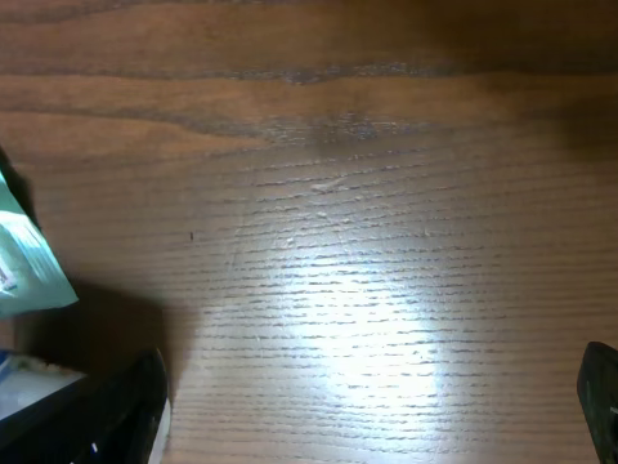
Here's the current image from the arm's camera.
Tell me if the teal packet is further right than the fingers. (yes/no) no
From the tips of the fingers, how far forward along the approach axis is the teal packet? Report lengths in mm. 78
